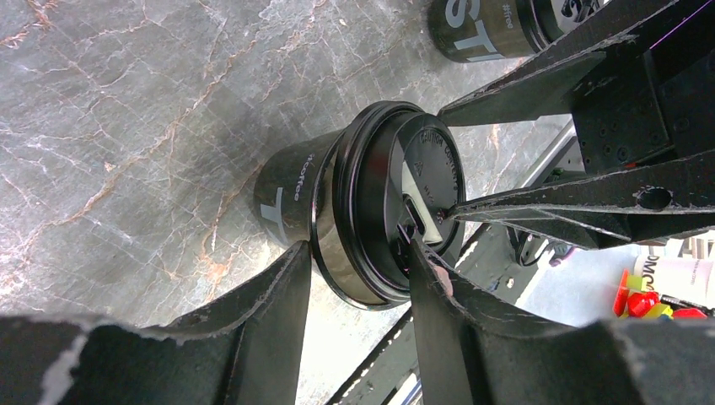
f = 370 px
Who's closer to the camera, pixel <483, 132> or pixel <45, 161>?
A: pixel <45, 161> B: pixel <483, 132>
A: pixel <45, 161>

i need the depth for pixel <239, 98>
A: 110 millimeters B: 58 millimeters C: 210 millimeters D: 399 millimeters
C: 210 millimeters

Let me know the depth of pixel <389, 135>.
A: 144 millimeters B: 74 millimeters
A: 144 millimeters

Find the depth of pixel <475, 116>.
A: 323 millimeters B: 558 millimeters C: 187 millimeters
C: 187 millimeters

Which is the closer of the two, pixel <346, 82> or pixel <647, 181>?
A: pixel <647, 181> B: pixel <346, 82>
A: pixel <647, 181>

